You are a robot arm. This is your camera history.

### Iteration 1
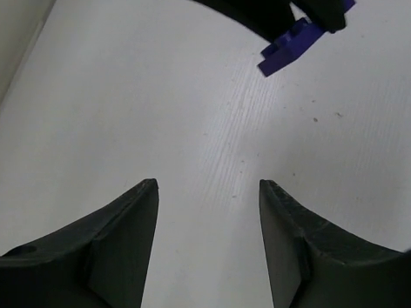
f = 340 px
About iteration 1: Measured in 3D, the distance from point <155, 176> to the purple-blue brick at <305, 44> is 299mm.

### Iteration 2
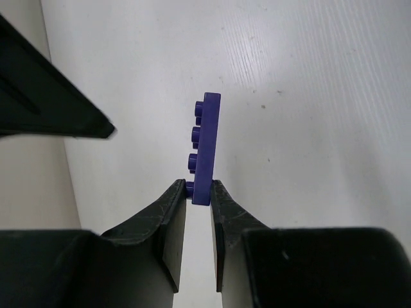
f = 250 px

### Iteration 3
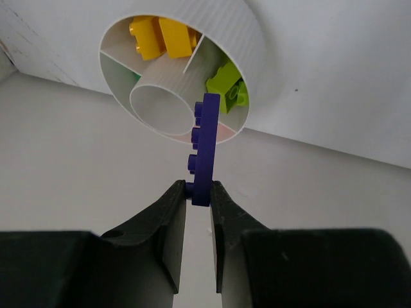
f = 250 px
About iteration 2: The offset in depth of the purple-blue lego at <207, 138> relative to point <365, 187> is -133mm.
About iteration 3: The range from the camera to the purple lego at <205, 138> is 142mm.
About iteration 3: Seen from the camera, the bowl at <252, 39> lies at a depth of 211mm.
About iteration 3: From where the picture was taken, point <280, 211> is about 327mm away.
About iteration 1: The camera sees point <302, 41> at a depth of 178mm.
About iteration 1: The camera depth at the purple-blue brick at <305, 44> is 179mm.
